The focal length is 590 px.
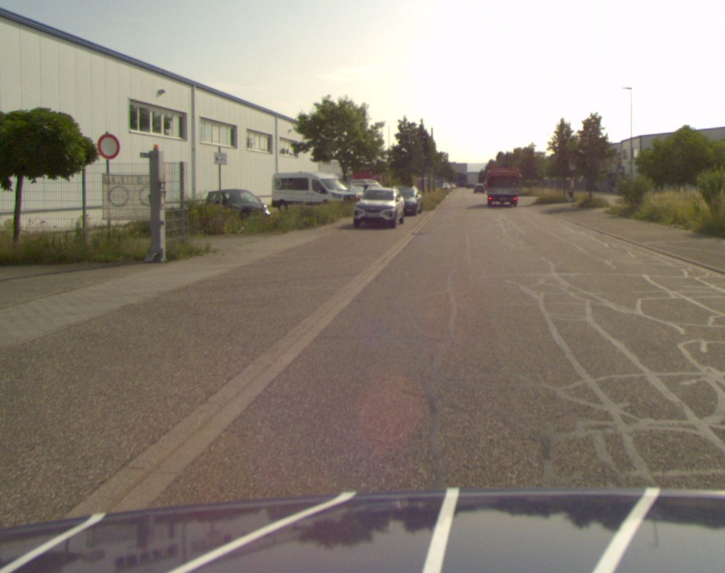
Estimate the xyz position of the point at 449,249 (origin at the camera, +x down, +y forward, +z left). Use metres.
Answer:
(-1.03, 15.90, -2.48)

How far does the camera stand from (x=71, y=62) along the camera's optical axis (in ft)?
81.7

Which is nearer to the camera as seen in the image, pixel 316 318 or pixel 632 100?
pixel 316 318

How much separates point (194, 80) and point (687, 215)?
27780mm

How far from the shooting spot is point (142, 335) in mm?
7259

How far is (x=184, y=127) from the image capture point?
34.9 metres

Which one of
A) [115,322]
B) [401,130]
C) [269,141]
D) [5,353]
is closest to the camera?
[5,353]

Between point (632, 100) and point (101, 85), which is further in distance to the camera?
point (632, 100)

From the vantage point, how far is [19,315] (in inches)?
337

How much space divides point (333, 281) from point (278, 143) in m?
41.7

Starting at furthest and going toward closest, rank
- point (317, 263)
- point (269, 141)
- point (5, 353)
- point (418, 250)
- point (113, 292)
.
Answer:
1. point (269, 141)
2. point (418, 250)
3. point (317, 263)
4. point (113, 292)
5. point (5, 353)

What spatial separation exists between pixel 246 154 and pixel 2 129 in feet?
103

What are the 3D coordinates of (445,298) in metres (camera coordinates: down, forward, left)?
(0.16, 9.22, -1.37)

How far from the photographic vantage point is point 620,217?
25.6 meters

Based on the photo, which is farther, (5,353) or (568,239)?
(568,239)

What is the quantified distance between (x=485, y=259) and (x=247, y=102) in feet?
111

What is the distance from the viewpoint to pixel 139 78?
1168 inches

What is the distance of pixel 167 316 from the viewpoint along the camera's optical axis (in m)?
8.21

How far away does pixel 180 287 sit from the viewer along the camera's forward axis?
10449 mm

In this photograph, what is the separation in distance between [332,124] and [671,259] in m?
30.2

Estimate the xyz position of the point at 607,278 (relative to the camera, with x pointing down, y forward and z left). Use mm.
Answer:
(-130, 10343, -4534)

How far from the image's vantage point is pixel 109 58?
89.1ft

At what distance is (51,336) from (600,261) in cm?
1032
